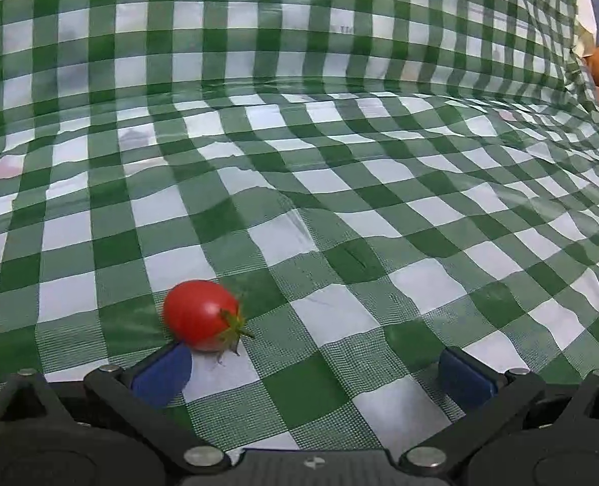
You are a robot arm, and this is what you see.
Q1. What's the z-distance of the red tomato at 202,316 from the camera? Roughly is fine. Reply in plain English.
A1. 13cm, roughly.

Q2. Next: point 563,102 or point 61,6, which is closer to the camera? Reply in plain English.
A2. Point 61,6 is closest.

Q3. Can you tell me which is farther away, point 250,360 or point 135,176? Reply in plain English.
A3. Point 135,176 lies farther out.

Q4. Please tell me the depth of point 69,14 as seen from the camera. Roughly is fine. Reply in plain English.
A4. Its depth is about 27cm.

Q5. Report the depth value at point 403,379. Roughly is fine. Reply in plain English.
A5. Approximately 15cm.

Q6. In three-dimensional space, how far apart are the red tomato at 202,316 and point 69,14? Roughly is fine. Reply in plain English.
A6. Around 35cm.

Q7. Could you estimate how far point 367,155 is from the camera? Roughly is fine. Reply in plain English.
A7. The depth is 31cm.

